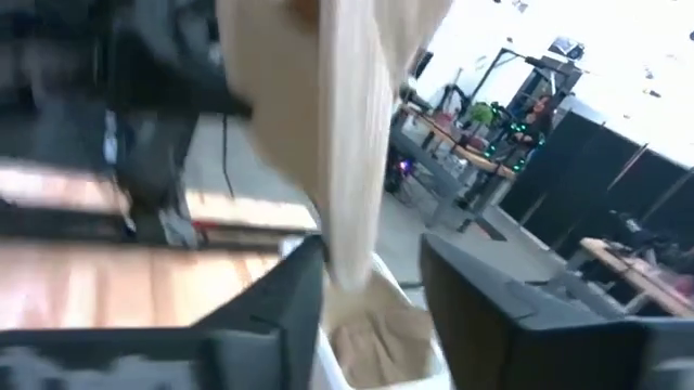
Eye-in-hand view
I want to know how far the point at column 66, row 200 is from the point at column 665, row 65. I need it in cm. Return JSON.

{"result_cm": 520.4}

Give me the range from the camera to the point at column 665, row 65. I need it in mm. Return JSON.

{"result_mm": 3747}

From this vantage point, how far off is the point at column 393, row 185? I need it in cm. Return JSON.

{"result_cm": 377.5}

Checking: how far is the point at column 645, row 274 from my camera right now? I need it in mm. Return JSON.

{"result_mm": 2267}

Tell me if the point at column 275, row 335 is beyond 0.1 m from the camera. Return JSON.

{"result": false}

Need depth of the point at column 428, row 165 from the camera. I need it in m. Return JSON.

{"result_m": 3.695}

